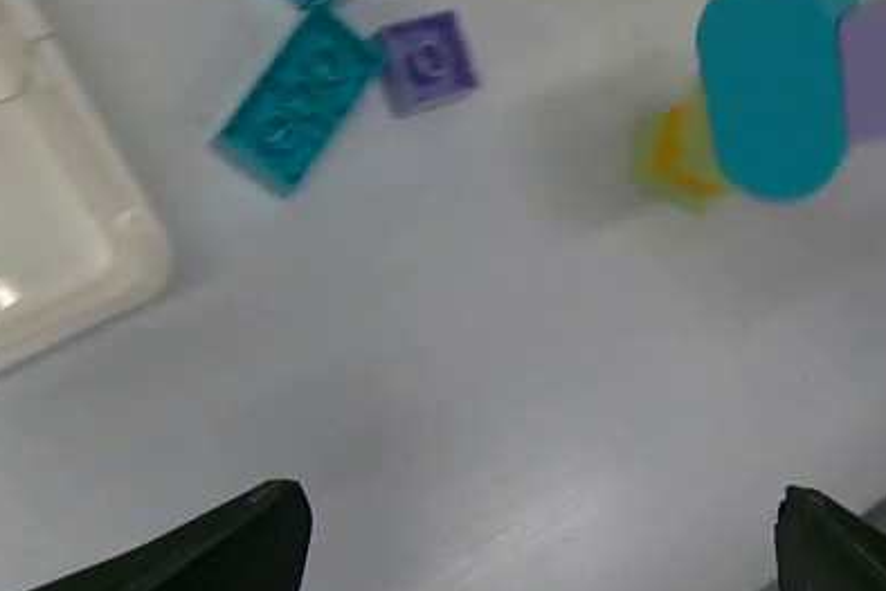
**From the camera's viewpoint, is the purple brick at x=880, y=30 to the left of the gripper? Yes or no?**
No

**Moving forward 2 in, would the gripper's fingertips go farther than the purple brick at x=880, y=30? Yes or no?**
No

